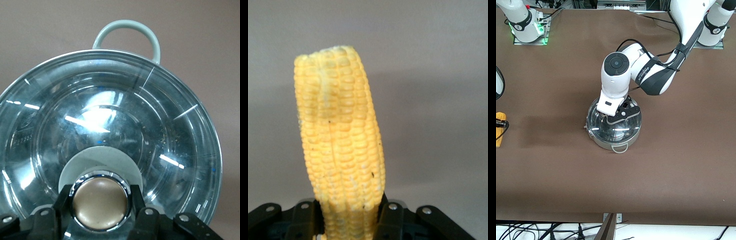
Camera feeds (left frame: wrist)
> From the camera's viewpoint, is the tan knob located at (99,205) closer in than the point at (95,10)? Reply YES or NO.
YES.
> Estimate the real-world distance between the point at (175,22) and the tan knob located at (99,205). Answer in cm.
Just about 31.3 cm.
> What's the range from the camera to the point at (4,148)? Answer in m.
Somewhere near 0.194 m.
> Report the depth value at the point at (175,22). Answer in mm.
The camera is 326 mm from the point at (175,22).
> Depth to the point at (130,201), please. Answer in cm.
Roughly 13.6 cm from the viewpoint.
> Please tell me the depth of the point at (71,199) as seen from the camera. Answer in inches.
About 5.2 in from the camera.
